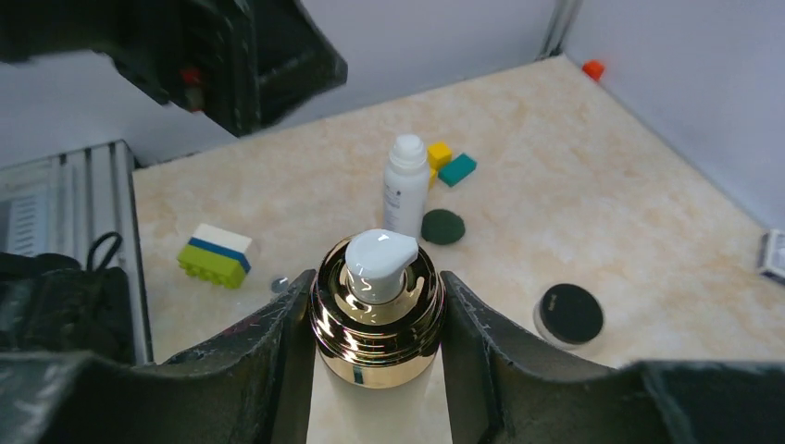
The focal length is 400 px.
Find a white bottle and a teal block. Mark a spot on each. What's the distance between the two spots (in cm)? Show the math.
White bottle: at (407, 171), depth ≈ 34.9 cm
Teal block: at (459, 168), depth ≈ 52.0 cm
Gap across the image ≈ 7.8 cm
Depth gap = 52.0 - 34.9 = 17.1 cm
Straight-line distance = √(gap across the image² + depth gap²) = √(7.8² + 17.1²) = 18.8 cm
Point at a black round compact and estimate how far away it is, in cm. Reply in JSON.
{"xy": [567, 310], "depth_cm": 39.8}
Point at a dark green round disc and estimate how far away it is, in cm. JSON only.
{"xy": [442, 222], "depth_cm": 47.6}
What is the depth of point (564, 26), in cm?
69.6
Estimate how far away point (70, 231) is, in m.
0.46
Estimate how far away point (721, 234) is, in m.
0.49
